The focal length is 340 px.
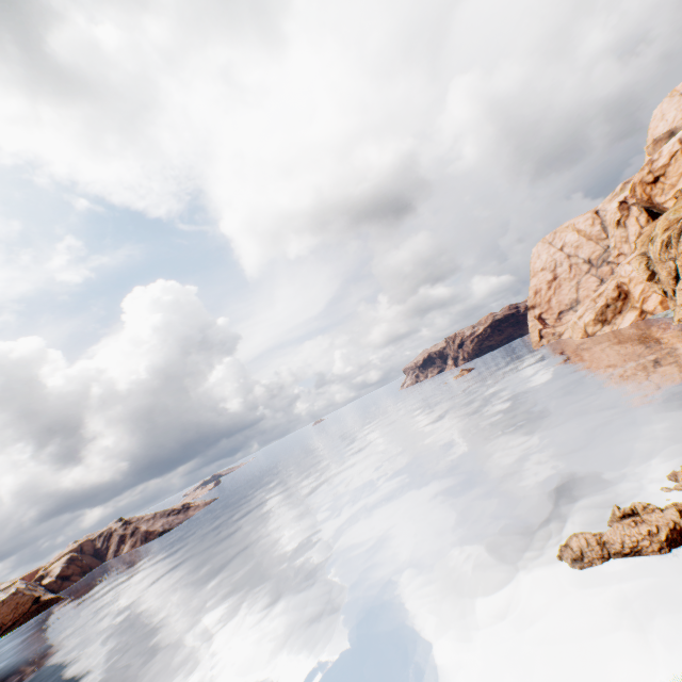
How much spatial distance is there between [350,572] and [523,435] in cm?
2278

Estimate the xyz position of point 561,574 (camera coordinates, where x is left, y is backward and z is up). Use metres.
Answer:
(-10.71, -16.59, -11.38)

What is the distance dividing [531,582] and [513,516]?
21.8ft

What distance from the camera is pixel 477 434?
148ft

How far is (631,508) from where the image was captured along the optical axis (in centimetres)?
1734

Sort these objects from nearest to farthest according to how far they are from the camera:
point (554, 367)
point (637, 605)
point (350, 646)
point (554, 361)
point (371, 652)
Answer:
point (637, 605) → point (371, 652) → point (350, 646) → point (554, 367) → point (554, 361)

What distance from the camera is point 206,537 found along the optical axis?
68875mm

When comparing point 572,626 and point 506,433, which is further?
point 506,433

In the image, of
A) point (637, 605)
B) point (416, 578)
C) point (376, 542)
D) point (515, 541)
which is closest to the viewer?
point (637, 605)

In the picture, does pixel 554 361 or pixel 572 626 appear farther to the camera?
pixel 554 361

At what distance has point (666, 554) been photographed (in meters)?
14.9

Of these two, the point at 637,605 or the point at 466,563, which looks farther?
the point at 466,563

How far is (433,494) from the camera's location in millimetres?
33469

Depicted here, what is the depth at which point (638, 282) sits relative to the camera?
64500 mm

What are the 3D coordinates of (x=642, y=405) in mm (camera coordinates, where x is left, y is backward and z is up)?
(-26140, -29609, -5598)

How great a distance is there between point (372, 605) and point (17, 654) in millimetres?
69984

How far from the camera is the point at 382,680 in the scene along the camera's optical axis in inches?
627

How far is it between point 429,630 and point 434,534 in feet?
30.2

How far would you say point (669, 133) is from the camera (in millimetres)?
74688

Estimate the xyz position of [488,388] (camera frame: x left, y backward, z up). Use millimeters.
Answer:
(-31379, -72500, -10082)

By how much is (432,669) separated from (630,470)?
17.1m

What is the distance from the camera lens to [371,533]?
105ft

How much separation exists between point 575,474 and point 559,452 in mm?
4938
